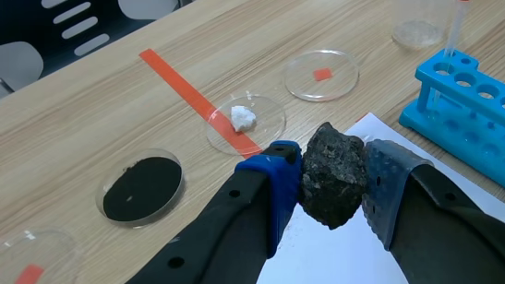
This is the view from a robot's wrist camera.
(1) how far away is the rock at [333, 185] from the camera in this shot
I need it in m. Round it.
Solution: 0.14 m.
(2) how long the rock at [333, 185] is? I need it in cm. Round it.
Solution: 4 cm.
